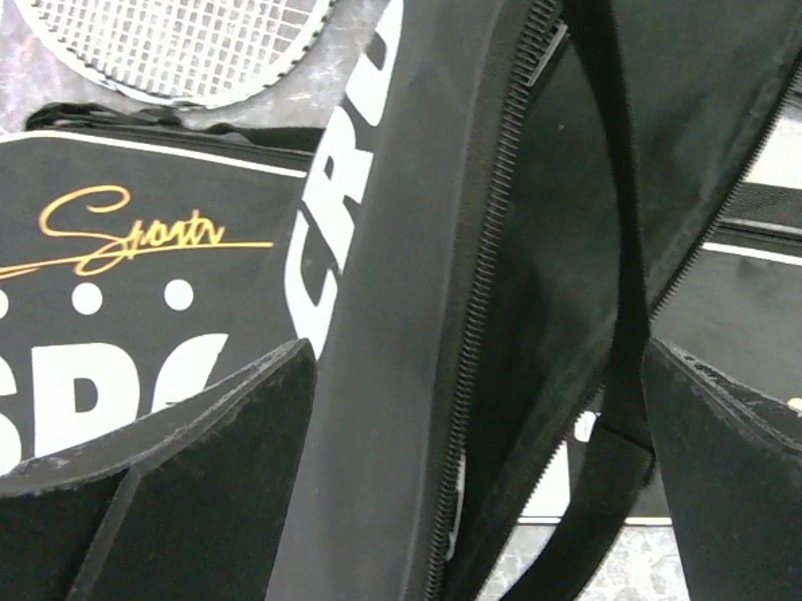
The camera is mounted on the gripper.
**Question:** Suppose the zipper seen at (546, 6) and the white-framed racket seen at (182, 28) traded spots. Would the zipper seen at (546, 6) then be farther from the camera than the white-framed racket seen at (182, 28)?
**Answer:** yes

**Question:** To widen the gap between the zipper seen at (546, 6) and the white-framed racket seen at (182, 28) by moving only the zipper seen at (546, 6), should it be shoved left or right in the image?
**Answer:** right

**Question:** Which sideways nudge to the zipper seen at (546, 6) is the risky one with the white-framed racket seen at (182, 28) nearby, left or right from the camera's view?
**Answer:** left

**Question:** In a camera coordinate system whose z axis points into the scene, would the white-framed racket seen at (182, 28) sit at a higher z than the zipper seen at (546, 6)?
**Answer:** yes

